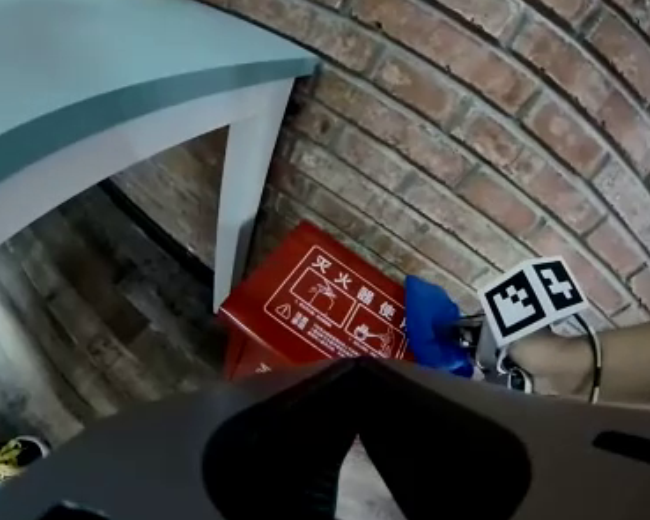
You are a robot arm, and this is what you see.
**Question:** How far away from the viewer does the box at <317, 305> sit?
**Answer:** 350 millimetres

**Question:** Need depth of the cloth at <430, 321> from the camera.
**Answer:** 352 millimetres

**Question:** the camera and the spot at pixel <189, 182> less than 1200 millimetres apart?
**Answer:** yes

**Question:** Need depth of the spot at pixel <393, 235> from the camera.
**Answer:** 416 millimetres

**Question:** What is the depth value of the spot at pixel <397, 297>?
**Answer:** 395 millimetres

**Question:** Let me know the depth of the spot at pixel <289, 90>.
**Answer:** 307 millimetres

